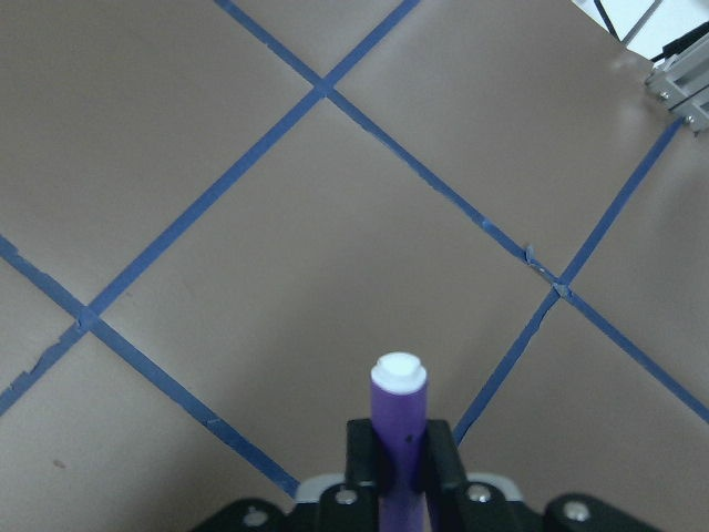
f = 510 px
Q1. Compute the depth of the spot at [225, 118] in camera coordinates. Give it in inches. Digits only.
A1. 14.9

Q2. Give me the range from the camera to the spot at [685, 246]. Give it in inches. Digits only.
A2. 17.4

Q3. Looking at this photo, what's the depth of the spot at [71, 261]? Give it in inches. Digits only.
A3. 13.2

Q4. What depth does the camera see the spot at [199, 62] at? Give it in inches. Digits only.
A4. 15.1

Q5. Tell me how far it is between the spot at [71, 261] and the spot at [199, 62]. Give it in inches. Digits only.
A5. 6.7

